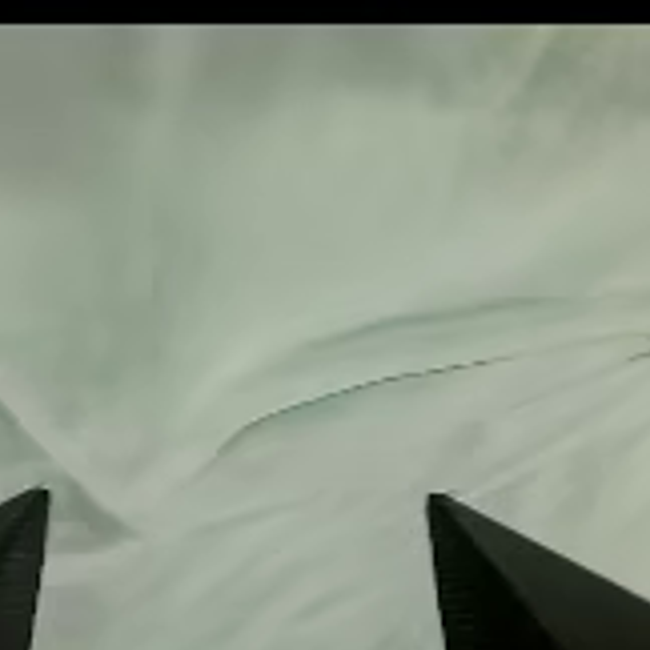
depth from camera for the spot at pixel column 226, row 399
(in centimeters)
roughly 22.6 cm
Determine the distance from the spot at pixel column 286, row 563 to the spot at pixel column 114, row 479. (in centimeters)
roughly 5.7 cm
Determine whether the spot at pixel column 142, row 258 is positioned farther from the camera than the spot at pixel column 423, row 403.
no
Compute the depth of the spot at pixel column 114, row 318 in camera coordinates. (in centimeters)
roughly 20.8 cm
